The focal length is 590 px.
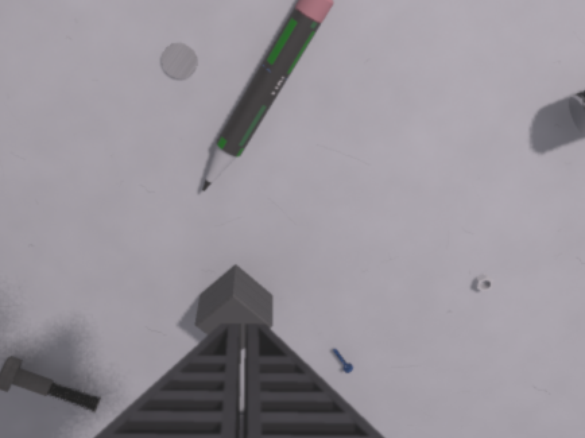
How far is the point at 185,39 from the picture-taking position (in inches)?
12.22

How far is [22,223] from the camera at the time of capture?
1.184 ft

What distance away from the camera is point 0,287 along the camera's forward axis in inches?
15.12

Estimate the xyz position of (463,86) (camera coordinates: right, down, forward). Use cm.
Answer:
(9.4, -7.3, 33.0)

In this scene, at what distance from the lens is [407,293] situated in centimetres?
39.7

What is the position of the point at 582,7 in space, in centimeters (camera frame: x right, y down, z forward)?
(15.1, -11.0, 31.2)

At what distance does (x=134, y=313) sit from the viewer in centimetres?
39.8

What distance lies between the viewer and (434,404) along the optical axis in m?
0.446

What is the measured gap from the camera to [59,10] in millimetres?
300

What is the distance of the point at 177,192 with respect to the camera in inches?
13.96
